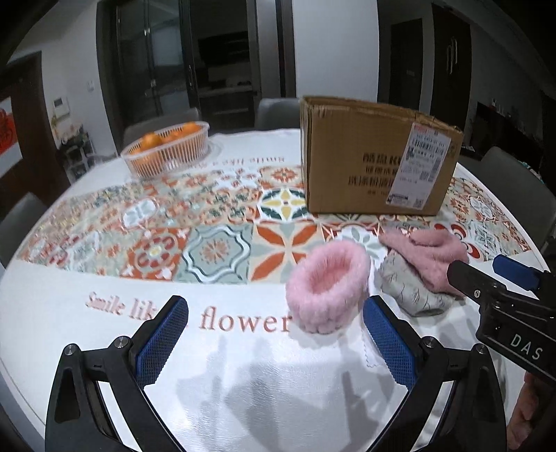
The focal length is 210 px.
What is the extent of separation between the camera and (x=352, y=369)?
0.146m

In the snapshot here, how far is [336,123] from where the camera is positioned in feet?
0.677

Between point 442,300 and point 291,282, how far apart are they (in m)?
0.151

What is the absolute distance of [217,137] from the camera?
0.631 metres

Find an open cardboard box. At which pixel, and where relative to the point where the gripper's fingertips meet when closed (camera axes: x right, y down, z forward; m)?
(375, 160), offset (0.124, -0.129, 0.101)

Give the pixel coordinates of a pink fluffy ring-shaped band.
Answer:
(328, 287)

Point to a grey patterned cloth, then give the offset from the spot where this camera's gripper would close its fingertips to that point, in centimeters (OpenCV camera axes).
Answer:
(414, 290), offset (13.1, 1.7, 3.7)

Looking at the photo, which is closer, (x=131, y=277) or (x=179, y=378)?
(x=179, y=378)

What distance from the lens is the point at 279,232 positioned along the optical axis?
0.904 feet

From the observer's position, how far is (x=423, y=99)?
1.724 meters

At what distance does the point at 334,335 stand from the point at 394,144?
224mm

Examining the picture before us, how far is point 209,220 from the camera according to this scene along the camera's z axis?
0.303 metres

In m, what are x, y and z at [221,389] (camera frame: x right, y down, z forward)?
(-0.045, 0.126, 0.140)

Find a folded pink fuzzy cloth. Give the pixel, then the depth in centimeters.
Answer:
(431, 256), 18.7 centimeters

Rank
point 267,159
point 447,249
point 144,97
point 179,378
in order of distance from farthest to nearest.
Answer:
1. point 144,97
2. point 267,159
3. point 447,249
4. point 179,378

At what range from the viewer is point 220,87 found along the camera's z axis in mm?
2812

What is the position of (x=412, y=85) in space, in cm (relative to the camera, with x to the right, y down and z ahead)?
(183.7, -203.1, 188.0)

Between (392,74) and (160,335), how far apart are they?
3.904m

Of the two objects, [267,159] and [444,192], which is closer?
[444,192]

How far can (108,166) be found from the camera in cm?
60.5

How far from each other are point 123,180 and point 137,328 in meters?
0.473

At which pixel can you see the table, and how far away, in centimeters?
[243,382], 14.4 centimeters
